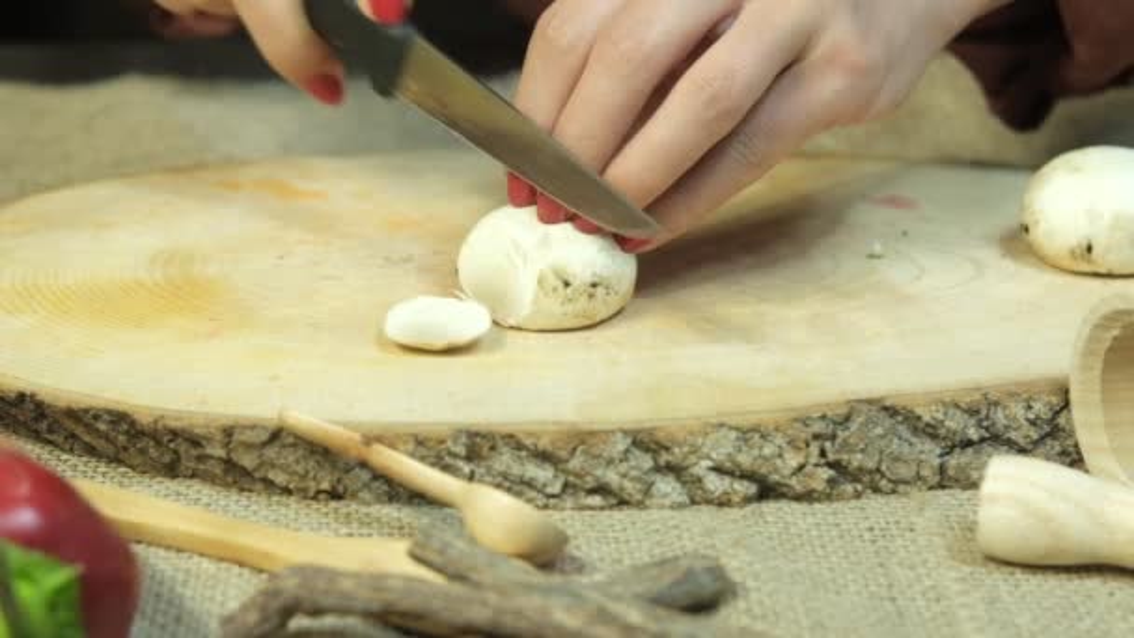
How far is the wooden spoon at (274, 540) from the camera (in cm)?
58.6
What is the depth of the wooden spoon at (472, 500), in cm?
57.7
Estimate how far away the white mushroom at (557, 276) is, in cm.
66.4
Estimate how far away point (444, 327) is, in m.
0.65
